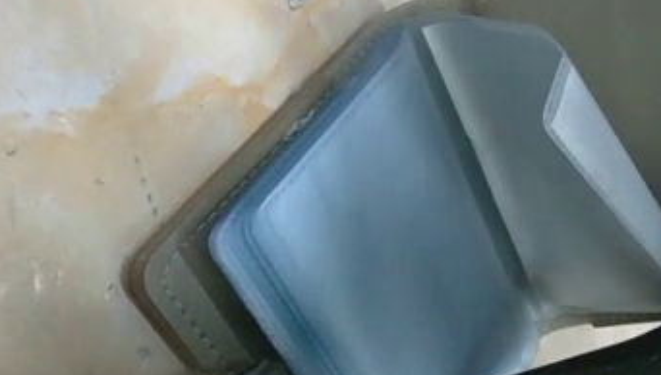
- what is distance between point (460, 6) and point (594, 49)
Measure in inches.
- 1.1 in.
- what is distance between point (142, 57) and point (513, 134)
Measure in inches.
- 2.9 in.
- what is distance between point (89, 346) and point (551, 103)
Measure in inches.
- 3.6 in.
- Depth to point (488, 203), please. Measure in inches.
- 7.6 in.
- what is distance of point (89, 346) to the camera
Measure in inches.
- 5.3 in.
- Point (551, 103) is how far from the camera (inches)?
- 6.2 in.
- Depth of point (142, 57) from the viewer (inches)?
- 5.7 in.
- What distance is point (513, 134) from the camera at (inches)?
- 6.8 in.
